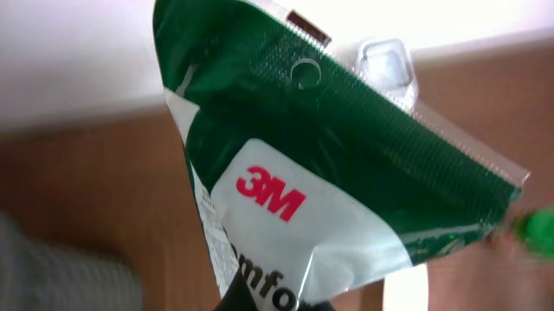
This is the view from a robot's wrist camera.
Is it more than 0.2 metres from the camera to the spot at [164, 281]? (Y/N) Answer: Y.
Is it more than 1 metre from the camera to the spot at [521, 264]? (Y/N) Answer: N.
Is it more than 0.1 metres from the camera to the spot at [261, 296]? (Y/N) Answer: N.
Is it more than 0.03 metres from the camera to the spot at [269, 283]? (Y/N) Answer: Y.
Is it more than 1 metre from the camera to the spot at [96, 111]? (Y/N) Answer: N.
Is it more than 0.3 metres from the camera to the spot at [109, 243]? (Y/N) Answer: Y.
